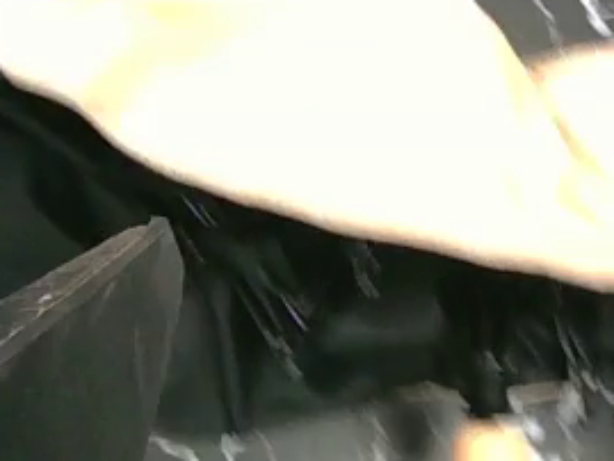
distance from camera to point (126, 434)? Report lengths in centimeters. roughly 13.3 centimeters
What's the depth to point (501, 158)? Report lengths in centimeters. roughly 31.4 centimeters
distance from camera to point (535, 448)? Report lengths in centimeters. roughly 44.9 centimeters
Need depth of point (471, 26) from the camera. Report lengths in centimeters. roughly 31.3 centimeters
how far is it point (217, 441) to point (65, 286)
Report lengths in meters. roughly 0.324 meters
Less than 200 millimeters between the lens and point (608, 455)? nope
